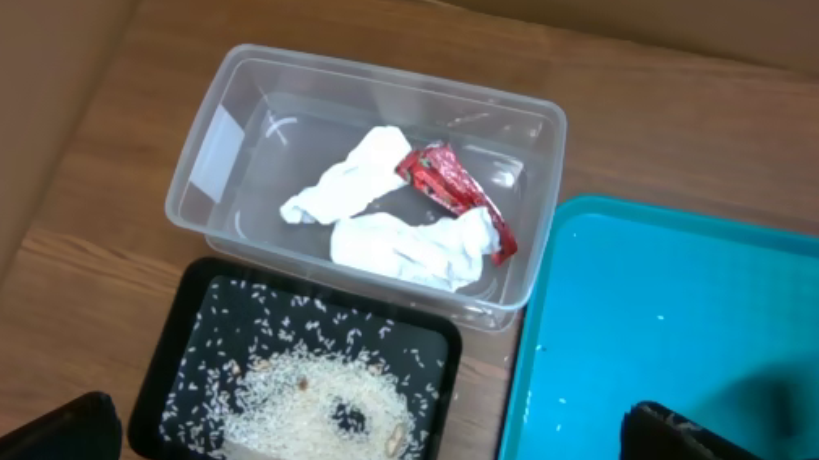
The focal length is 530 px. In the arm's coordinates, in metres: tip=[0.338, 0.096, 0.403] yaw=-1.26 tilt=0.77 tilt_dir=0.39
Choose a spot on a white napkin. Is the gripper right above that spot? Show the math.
White napkin: pixel (430, 256)
Going straight down, the gripper lands at: (406, 407)
Gap right in the picture ≈ 0.024 m
Gap up in the picture ≈ 0.135 m
Picture right, in the arm's axes = (cos(yaw), sin(yaw)) = (cos(-1.26), sin(-1.26)) = (0.306, -0.952)
Picture up, in the arm's axes = (-sin(yaw), cos(yaw)) = (0.952, 0.306)
Move = gap right · picture right + gap up · picture up = 0.024 · (0.306, -0.952) + 0.135 · (0.952, 0.306) = (0.136, 0.018) m
Target = tip + move = (0.338, 0.096) + (0.136, 0.018) = (0.474, 0.114) m
Distance to move = √(0.136² + 0.018²) = 0.137 m
Lined up (within 0.02 m)? 0.137 ≥ 0.02, so no
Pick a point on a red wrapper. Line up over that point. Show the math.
Red wrapper: pixel (430, 169)
Going straight down, the gripper lands at: (406, 407)
Gap right in the picture ≈ 0.025 m
Gap up in the picture ≈ 0.220 m
Picture right, in the arm's axes = (cos(yaw), sin(yaw)) = (cos(-1.26), sin(-1.26)) = (0.306, -0.952)
Picture up, in the arm's axes = (-sin(yaw), cos(yaw)) = (0.952, 0.306)
Move = gap right · picture right + gap up · picture up = 0.025 · (0.306, -0.952) + 0.220 · (0.952, 0.306) = (0.217, 0.044) m
Target = tip + move = (0.338, 0.096) + (0.217, 0.044) = (0.555, 0.140) m
Distance to move = √(0.217² + 0.044²) = 0.221 m
Lined up already (within 0.02 m)? 0.221 ≥ 0.02, so no
